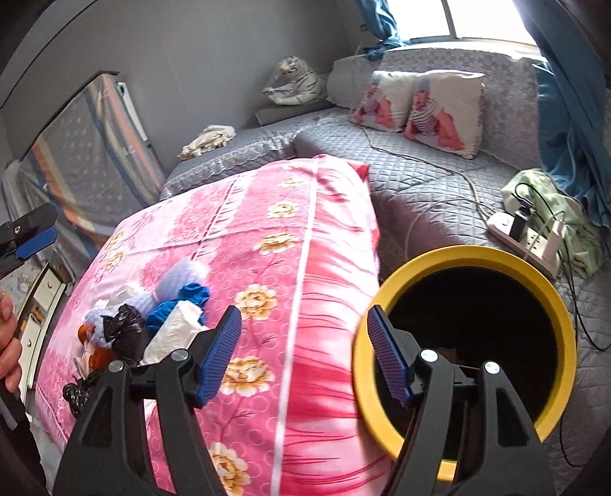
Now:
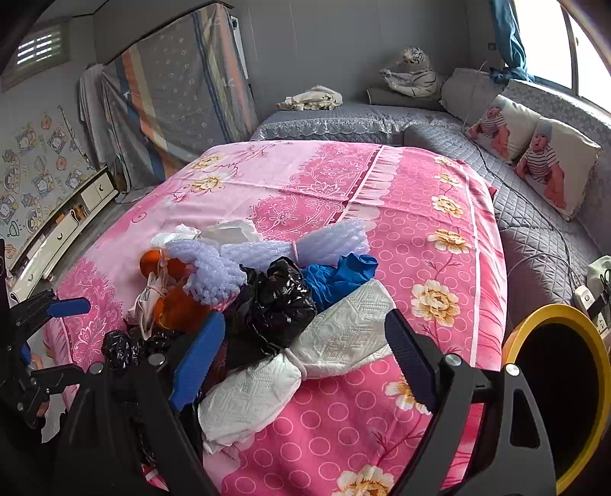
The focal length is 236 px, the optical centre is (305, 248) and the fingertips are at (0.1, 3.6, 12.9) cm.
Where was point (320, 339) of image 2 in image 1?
[152, 350]
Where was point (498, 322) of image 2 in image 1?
[334, 298]
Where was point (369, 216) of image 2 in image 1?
[214, 247]
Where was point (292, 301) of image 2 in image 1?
[124, 329]
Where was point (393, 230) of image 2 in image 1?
[228, 252]
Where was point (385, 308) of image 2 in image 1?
[180, 319]
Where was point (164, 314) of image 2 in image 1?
[93, 363]
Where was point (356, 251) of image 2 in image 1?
[187, 282]
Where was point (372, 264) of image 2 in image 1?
[196, 289]
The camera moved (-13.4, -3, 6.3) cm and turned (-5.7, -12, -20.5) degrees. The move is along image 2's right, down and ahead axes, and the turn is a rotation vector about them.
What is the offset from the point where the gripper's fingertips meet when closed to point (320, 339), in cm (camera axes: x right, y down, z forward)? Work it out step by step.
Same point in image 1: (152, 350)
Lens distortion: too large to triangulate
Estimated depth ≈ 14.3 cm
Right of the camera ≈ 1.0 cm
Down from the camera ≈ 5.9 cm
From the fingertips = (right, down, depth) - fingertips = (1.0, 5.9, 14.3) - (0.1, 3.6, 12.9) = (0.9, 2.3, 1.4) cm
If I closed now, would that point be between the fingertips? no
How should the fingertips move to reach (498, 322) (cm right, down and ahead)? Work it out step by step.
Same point in image 1: (334, 298)
Lens distortion: too large to triangulate
Estimated depth ≈ 16.9 cm
Right of the camera ≈ 19.7 cm
Down from the camera ≈ 7.6 cm
From the fingertips = (right, down, depth) - fingertips = (19.7, 7.6, 16.9) - (0.1, 3.6, 12.9) = (19.6, 4.0, 4.0) cm
If I closed now, would that point be between the fingertips? no
